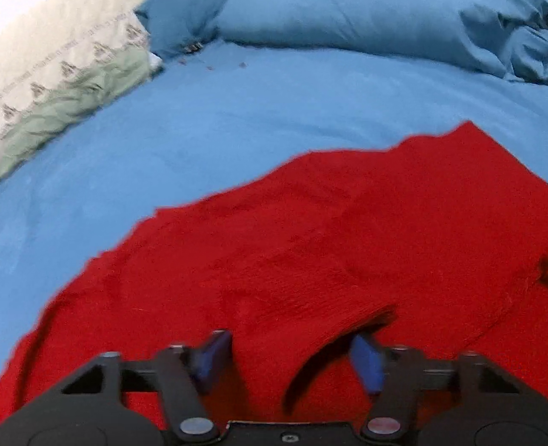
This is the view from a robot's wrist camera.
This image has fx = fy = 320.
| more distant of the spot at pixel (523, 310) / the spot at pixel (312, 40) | The spot at pixel (312, 40) |
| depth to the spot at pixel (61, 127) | 71.1 cm |
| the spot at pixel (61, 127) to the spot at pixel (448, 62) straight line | 90.1 cm |
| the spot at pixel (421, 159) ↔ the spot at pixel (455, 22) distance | 23.0 cm |
